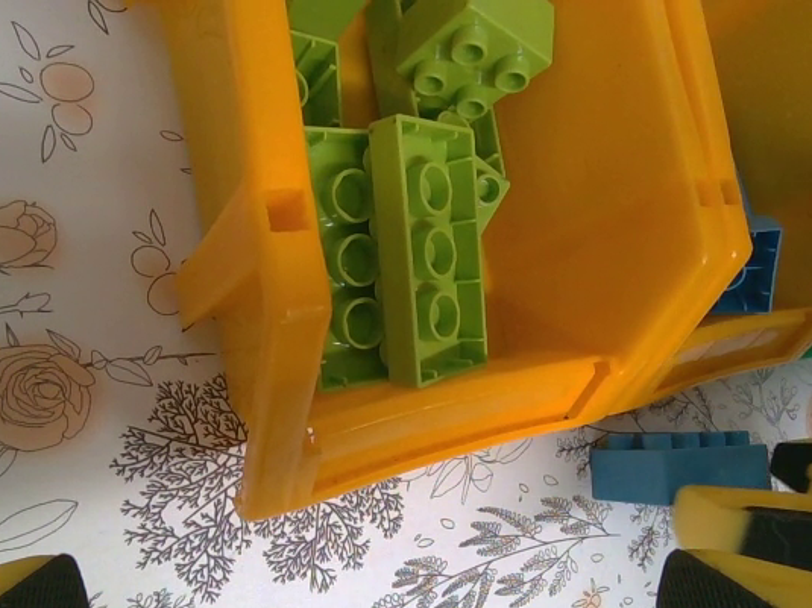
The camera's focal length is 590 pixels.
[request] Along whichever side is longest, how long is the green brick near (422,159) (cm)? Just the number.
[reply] 6.3
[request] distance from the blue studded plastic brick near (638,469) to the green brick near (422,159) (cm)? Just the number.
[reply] 13.6
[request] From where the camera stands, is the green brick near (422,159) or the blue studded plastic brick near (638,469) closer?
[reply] green brick
